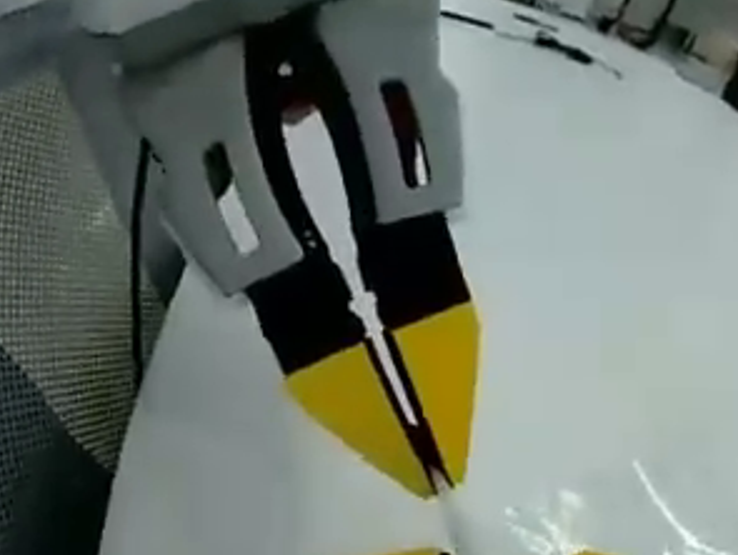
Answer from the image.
The spot at <569, 273> or the spot at <494, 96>: which one is nearer the camera?
[A] the spot at <569, 273>
[B] the spot at <494, 96>
-> [A]
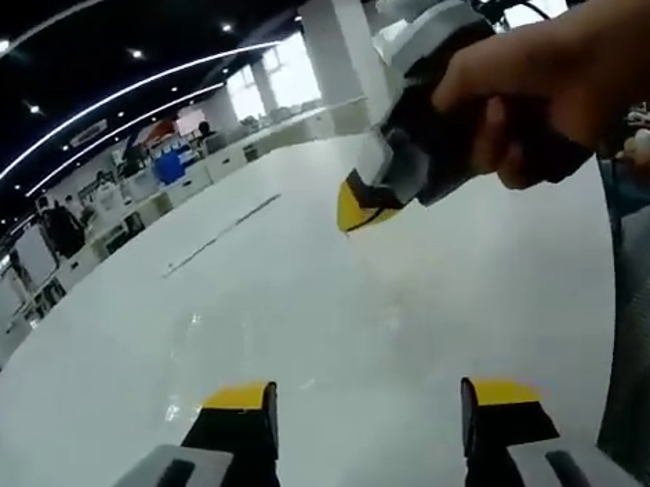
The spot at <221, 140> or the spot at <255, 184>: which one is nearer the camera?
[A] the spot at <255, 184>
[B] the spot at <221, 140>
-> [A]
